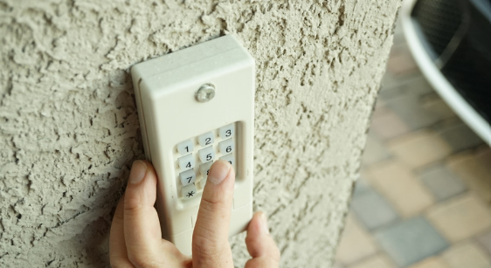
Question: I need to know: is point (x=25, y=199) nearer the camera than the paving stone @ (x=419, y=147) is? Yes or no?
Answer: Yes

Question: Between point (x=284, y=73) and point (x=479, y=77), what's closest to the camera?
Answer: Point (x=284, y=73)

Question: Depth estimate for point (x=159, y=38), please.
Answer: 27.9 in

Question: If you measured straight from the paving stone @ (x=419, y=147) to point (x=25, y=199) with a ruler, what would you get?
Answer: 58.6 in

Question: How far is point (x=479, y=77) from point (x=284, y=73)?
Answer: 48.6 in

